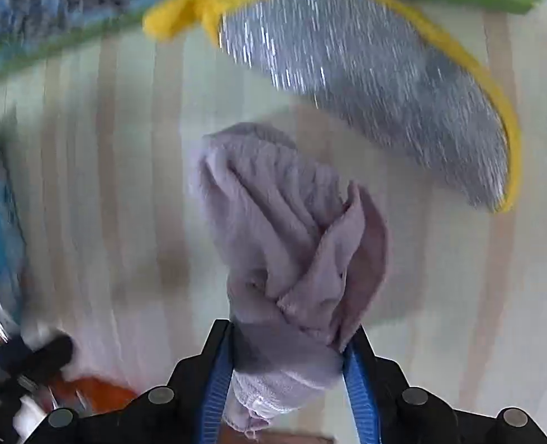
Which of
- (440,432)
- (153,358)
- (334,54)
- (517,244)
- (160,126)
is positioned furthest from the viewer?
(153,358)

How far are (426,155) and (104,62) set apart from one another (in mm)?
166

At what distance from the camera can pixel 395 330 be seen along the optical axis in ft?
0.483

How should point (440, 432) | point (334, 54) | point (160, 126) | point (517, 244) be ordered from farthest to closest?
point (160, 126)
point (517, 244)
point (334, 54)
point (440, 432)

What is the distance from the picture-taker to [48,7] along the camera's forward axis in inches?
3.69

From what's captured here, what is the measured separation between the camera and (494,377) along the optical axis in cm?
13.9

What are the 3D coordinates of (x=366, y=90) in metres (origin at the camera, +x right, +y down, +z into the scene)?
(0.030, -0.043, 0.104)

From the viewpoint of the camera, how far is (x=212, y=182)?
0.110 meters

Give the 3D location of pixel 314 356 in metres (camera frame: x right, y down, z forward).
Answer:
(0.013, 0.043, 0.103)

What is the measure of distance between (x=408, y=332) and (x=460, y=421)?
84 mm

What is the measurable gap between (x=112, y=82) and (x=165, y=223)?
82mm

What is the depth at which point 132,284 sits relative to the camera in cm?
17.7

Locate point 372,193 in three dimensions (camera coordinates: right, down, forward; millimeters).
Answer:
(41, -12, 140)

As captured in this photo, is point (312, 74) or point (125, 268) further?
point (125, 268)

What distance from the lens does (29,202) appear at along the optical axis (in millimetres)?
188

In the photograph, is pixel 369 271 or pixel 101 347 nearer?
pixel 369 271

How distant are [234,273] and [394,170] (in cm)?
7.8

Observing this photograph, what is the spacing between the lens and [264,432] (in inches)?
6.87

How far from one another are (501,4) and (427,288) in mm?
129

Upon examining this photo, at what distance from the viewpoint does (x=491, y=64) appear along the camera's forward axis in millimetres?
117

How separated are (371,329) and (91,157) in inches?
6.75

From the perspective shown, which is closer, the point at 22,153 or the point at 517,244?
the point at 517,244

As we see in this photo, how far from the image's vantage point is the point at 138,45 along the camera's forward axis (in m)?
0.151
